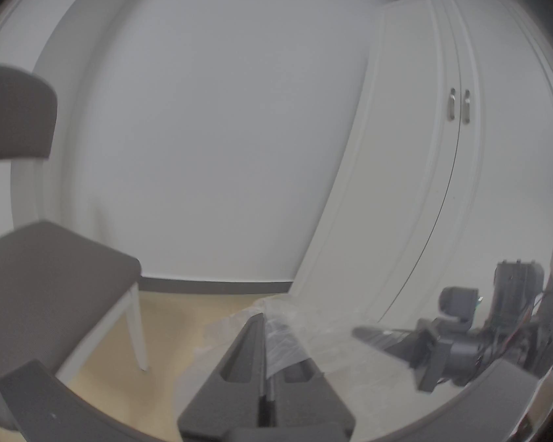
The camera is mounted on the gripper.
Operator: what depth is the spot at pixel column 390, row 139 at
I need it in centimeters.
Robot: About 46.6 cm
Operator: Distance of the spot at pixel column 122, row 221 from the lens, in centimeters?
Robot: About 51.5 cm
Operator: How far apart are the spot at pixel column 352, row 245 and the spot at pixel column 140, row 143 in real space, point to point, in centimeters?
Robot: About 82.9 cm
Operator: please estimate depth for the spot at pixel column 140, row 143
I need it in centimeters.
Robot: About 46.7 cm
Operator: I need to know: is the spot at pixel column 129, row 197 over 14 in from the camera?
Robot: Yes
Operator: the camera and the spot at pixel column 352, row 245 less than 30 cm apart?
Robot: No
